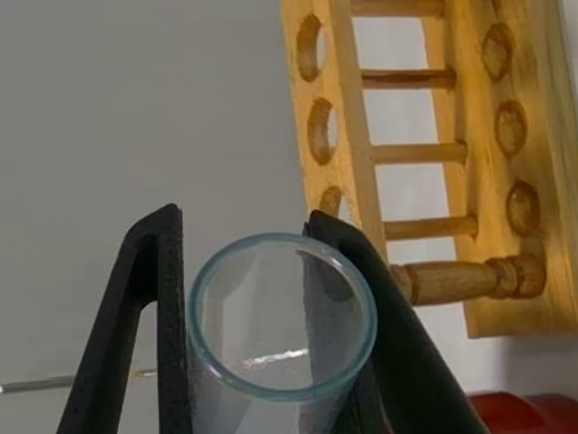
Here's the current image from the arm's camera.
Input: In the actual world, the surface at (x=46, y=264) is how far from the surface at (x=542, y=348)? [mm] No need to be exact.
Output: approximately 254 mm
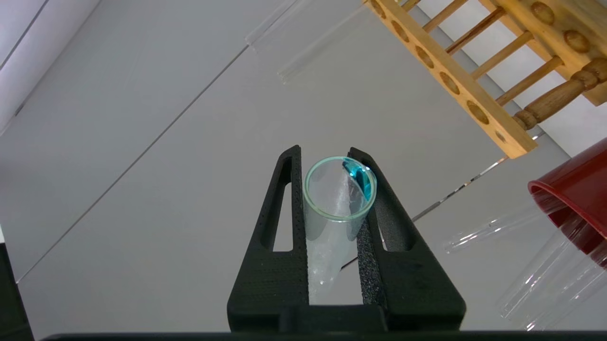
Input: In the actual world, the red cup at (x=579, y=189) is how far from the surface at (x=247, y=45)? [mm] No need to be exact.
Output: approximately 499 mm
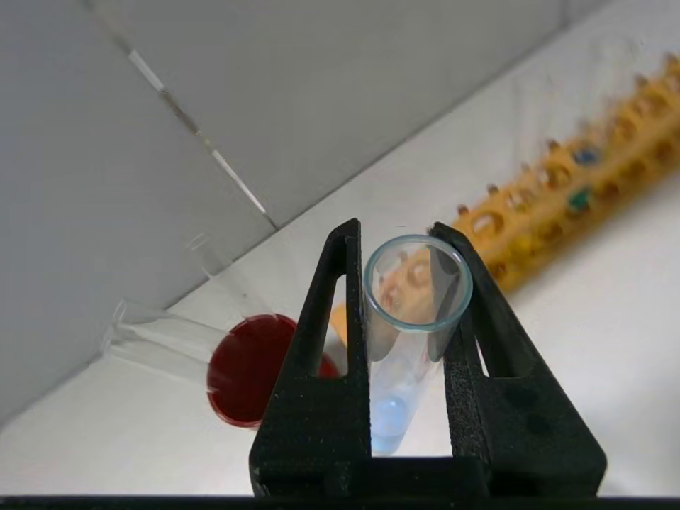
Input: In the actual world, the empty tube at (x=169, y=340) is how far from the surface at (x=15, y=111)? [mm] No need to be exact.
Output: approximately 260 mm
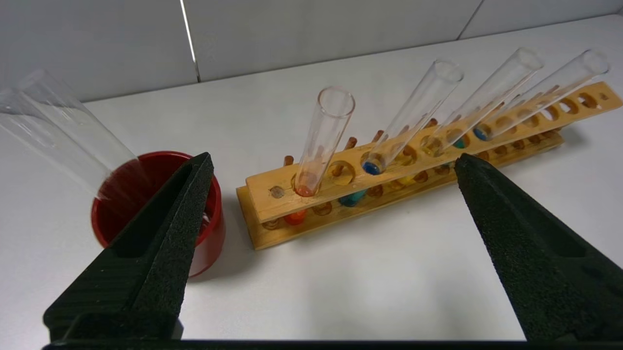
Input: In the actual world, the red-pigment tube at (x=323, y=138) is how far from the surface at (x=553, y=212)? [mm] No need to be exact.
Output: approximately 341 mm
